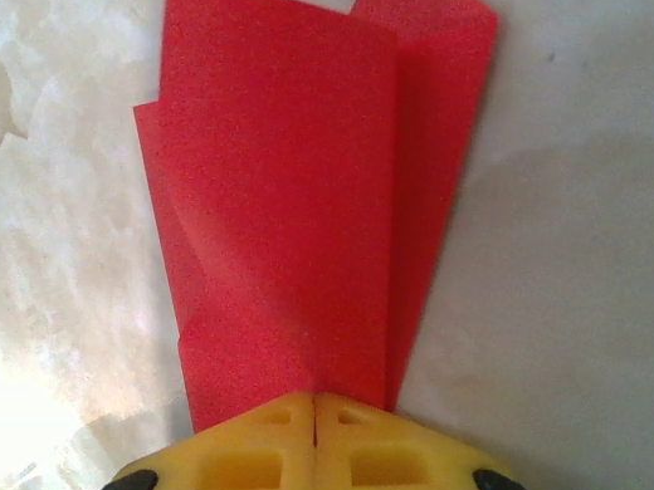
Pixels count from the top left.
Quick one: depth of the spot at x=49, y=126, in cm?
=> 13.9 cm.
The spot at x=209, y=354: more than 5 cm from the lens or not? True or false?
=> True.
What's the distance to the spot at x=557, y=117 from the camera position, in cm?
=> 5.7 cm.
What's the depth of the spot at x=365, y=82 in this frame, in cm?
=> 6.3 cm.
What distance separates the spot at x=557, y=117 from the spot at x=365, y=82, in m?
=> 0.023 m.
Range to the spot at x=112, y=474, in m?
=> 0.177 m.
